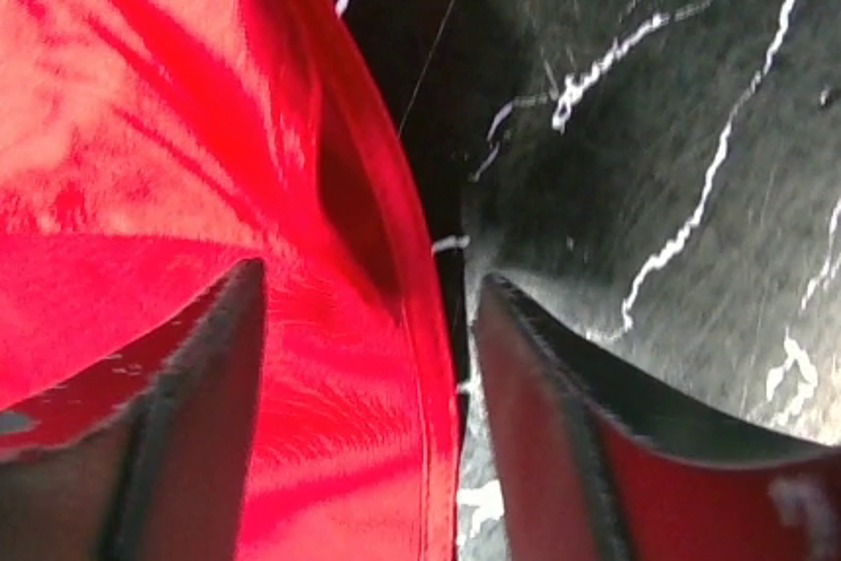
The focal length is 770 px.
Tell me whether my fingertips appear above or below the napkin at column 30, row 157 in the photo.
In the photo, the fingertips are below the napkin at column 30, row 157.
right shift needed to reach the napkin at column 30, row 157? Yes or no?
no
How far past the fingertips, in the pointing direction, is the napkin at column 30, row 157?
Still 29 millimeters.
